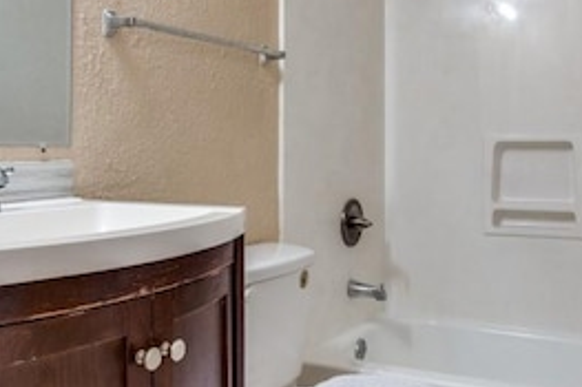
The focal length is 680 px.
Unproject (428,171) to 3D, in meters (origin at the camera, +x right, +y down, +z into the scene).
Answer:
(0.55, -0.09, 2.65)

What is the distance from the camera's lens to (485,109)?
2515 millimetres

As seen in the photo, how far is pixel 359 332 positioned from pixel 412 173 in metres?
0.68

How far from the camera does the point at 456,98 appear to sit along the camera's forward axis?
2573mm

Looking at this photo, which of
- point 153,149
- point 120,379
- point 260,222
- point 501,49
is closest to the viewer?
point 120,379

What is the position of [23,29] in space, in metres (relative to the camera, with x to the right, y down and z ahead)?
(-0.52, -0.33, 1.37)

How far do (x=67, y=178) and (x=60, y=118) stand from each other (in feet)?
0.40

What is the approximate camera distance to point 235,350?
1.15 m

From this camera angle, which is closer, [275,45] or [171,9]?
[171,9]

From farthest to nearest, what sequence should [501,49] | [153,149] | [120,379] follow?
[501,49], [153,149], [120,379]

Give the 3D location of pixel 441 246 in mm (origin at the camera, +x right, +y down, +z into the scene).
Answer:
(595, 205, 2627)

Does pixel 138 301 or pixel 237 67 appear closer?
pixel 138 301

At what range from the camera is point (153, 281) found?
930 millimetres

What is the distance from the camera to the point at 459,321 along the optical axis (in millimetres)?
2582

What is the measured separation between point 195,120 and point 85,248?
98 centimetres

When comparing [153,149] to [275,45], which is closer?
[153,149]

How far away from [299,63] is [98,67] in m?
0.83

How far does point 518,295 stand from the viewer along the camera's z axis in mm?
2473

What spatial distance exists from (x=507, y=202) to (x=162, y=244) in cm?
184

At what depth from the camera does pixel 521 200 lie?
8.10 feet

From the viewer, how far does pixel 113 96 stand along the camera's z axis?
5.04ft

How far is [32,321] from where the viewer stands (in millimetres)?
802

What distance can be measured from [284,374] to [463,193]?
1.15 metres
